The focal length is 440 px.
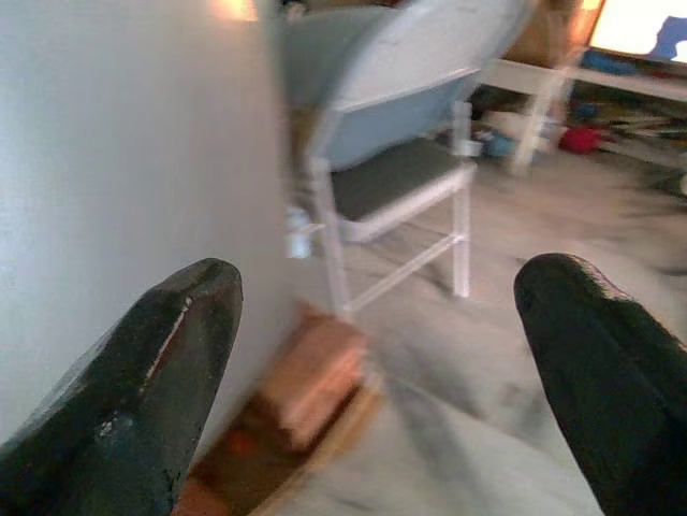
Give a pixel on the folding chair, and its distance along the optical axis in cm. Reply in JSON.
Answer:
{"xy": [397, 184], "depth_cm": 85.5}

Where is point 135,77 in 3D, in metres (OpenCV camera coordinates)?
(-0.168, -0.143, 0.354)

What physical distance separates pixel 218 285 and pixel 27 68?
296 millimetres

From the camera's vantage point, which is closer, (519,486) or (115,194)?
(115,194)

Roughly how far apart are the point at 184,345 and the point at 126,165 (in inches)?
13.78

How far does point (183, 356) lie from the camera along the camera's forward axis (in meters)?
0.071

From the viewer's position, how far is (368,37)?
54.0 centimetres

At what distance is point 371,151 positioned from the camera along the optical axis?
0.892 metres

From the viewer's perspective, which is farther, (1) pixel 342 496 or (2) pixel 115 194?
(1) pixel 342 496

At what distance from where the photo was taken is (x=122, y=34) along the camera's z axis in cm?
33.3

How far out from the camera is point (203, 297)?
7.8 cm

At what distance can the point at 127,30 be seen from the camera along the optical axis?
13.19 inches

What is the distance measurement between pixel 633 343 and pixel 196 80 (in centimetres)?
42.8

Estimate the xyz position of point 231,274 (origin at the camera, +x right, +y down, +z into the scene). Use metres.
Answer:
(-0.025, 0.005, 0.099)

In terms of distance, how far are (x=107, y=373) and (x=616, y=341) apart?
0.075 m

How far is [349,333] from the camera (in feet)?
2.705

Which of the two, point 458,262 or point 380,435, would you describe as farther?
point 458,262

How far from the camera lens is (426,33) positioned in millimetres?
601
